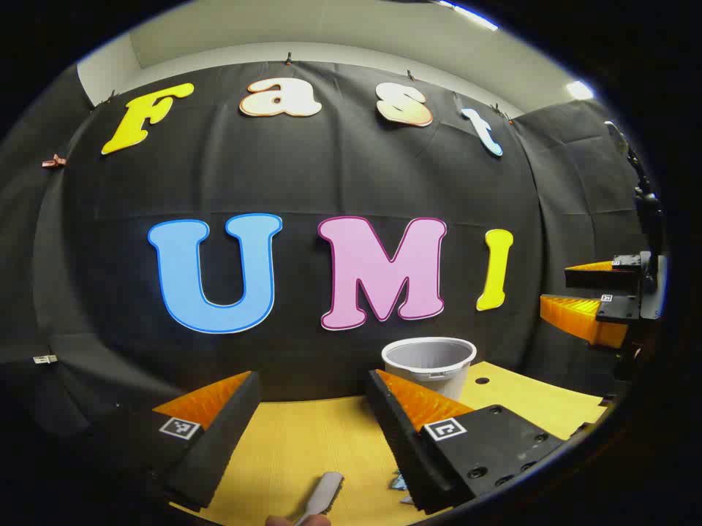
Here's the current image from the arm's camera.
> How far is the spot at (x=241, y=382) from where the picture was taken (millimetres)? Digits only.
112
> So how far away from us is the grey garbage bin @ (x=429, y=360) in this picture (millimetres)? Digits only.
537
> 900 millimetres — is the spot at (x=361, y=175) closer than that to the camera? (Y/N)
Y.
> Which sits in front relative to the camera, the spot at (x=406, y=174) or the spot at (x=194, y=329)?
spot at (x=194, y=329)
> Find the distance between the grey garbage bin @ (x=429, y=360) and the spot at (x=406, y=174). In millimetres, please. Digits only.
546
